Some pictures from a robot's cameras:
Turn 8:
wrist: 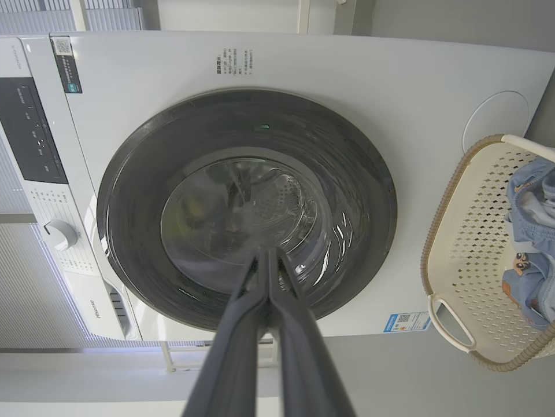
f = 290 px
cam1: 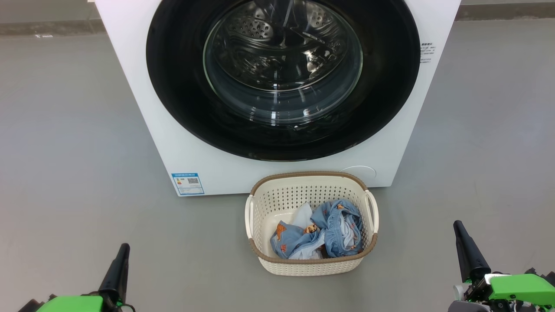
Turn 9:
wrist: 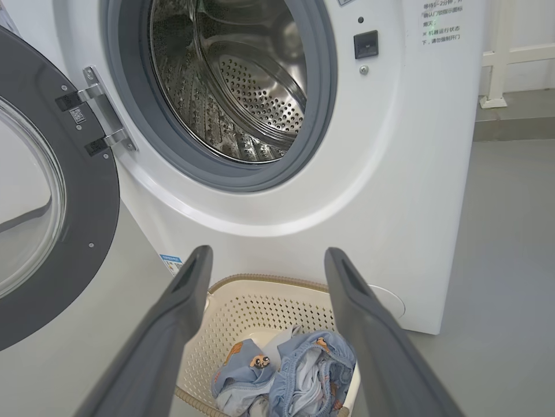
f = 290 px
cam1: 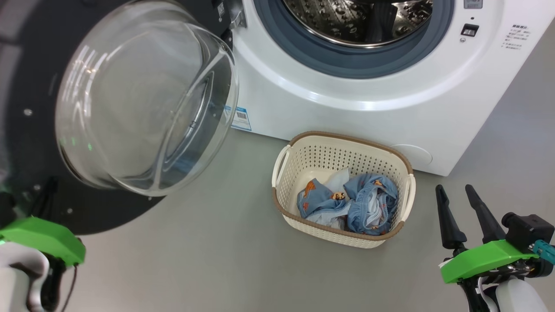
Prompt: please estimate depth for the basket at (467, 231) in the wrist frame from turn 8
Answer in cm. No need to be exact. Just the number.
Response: 49

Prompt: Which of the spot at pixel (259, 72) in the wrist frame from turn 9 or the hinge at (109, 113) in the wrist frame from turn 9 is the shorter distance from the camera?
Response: hinge at (109, 113) in the wrist frame from turn 9

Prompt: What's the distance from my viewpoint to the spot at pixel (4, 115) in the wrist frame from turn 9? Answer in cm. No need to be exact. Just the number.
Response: 32

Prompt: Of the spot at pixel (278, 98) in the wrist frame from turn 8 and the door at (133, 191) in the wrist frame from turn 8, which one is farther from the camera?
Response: door at (133, 191) in the wrist frame from turn 8

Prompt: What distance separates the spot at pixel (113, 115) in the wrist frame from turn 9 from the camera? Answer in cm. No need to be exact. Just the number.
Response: 42

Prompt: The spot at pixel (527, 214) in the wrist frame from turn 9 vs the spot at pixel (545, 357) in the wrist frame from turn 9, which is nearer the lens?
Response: spot at pixel (545, 357) in the wrist frame from turn 9

